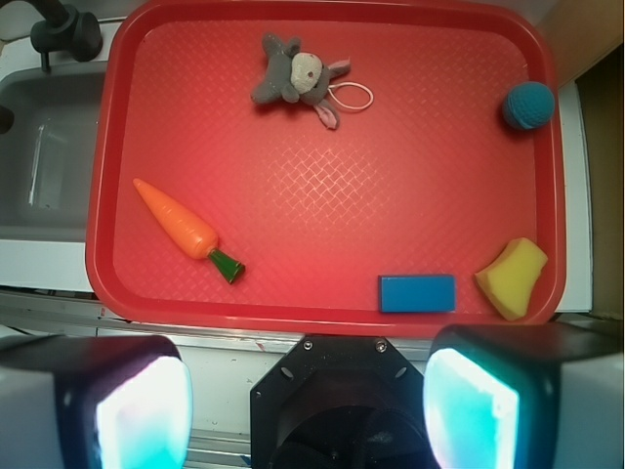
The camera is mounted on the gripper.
A string stretched from the tray @ (x=322, y=195) to the stem @ (x=228, y=265) would measure 10 cm.
In camera coordinates, the stem @ (x=228, y=265) has a depth of 27 cm.
The carrot @ (x=179, y=222) has a depth from the camera of 27 cm.
In the real scene, the carrot @ (x=179, y=222) and the plush @ (x=293, y=76) are separated by 15 cm, point to point.
Seen from the camera, the plush @ (x=293, y=76) lies at a depth of 26 cm.
The point at (x=229, y=161) appears at a camera distance of 29 cm.
The estimated distance from the point at (x=229, y=161) to the point at (x=233, y=186) is 2 cm.
The tray @ (x=322, y=195) has a depth from the camera of 29 cm.
